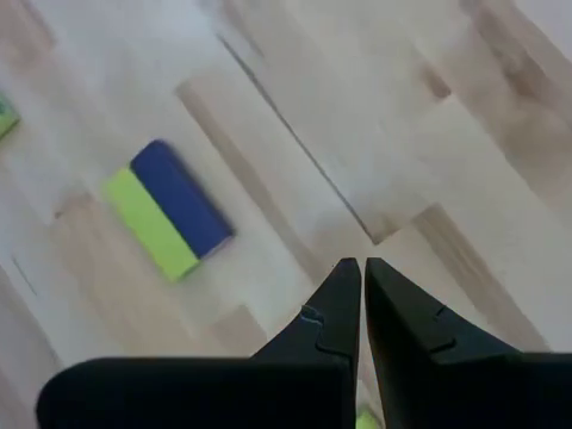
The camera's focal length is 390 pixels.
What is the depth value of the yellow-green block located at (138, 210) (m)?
The yellow-green block located at (138, 210) sits about 0.24 metres away.

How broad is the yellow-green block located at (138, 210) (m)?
Approximately 0.02 metres.

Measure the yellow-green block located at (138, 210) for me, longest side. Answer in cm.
It measures roughly 8 centimetres.

